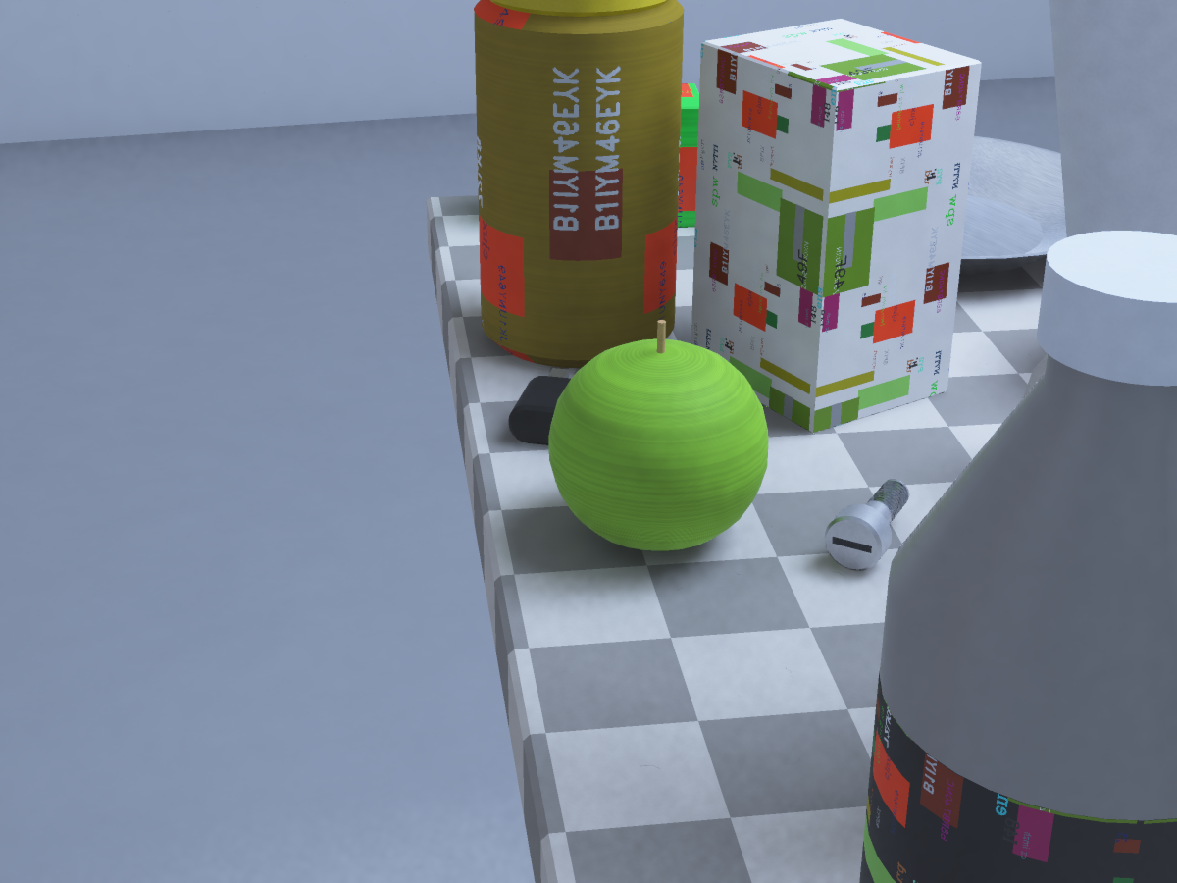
Q: What distance is the box located at (832, 215) from the camera at? Reply in plain English.
A: Its depth is about 60.9 cm.
Q: What's the depth of the bolt located at (865, 528) in this frame? Reply in plain English.
A: Looks like 55.1 cm.
Q: Does the gap between the lens and the spot at (99, 286) exceed 150 cm?
A: Yes
Q: Taking 50 cm as the threshold, is the spot at (1138, 193) beyond it from the camera?
A: No
